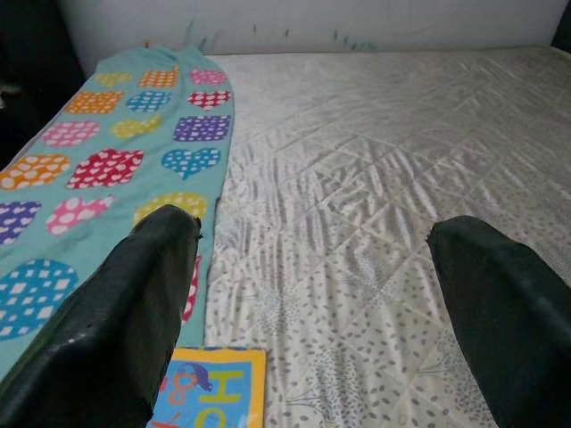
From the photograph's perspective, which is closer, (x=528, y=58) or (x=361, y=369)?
(x=361, y=369)

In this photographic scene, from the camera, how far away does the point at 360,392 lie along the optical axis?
1.247 ft

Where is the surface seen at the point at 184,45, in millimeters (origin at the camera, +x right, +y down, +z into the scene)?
(-363, -585, 1276)

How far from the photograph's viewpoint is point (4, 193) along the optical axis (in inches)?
25.70

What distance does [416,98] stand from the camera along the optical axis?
0.979 m

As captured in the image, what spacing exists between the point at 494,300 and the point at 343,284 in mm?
425

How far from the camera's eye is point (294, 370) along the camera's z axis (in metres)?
0.400

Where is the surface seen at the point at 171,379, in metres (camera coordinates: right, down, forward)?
(-0.123, 0.181, 0.385)

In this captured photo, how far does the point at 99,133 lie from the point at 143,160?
0.173 meters

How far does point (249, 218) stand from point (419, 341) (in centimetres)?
31.5

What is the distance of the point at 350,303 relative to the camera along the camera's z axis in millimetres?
467

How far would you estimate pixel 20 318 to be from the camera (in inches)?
17.86

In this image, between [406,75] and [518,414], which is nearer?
[518,414]

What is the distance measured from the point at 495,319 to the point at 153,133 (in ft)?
2.778

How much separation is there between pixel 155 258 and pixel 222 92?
1.004 meters

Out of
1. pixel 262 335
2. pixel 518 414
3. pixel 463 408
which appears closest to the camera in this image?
pixel 518 414

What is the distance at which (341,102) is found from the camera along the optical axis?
95.8 cm

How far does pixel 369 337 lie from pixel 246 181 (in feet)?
1.214

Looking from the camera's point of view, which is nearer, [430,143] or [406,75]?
[430,143]

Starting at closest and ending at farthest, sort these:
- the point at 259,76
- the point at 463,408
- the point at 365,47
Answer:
the point at 463,408 → the point at 259,76 → the point at 365,47

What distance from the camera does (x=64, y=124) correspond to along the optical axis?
84.7 cm

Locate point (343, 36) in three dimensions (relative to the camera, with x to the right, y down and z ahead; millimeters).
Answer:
(204, -622, 1288)

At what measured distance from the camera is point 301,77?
1107mm
